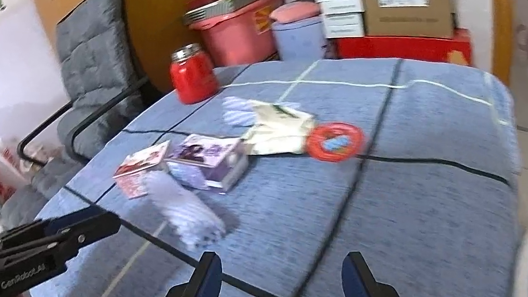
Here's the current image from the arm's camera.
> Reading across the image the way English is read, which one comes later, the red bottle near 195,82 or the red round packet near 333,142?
the red round packet
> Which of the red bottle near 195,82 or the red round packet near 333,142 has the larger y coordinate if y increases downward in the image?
the red round packet
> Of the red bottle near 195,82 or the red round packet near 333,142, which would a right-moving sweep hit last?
the red round packet
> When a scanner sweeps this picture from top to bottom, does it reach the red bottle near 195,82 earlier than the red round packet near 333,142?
yes
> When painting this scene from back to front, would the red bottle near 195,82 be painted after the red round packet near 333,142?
no
